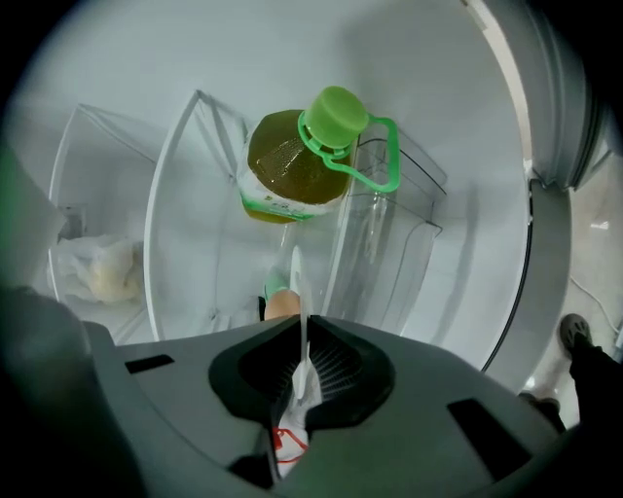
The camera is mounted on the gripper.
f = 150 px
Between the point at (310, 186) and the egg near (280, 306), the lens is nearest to the point at (310, 186).
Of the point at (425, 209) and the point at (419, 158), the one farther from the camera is the point at (425, 209).
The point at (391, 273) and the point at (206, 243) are 0.415 m apart.
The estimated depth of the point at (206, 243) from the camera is 0.343 m.
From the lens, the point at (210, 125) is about 0.129 m away.
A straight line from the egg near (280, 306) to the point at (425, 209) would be 0.216 m long.
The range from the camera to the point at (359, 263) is 0.145 m.
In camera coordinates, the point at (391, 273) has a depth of 0.157 m.
